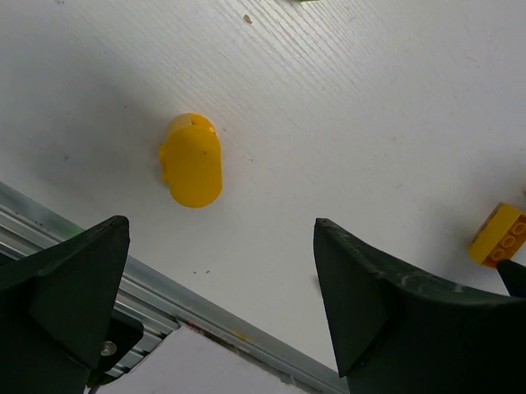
Going by the picture, should the orange lego located at 501,236 be shifted right or left to make it less off-centre?

left

Which side of the gripper, right or left, faces toward the orange lego located at 501,236 in the camera image?

right

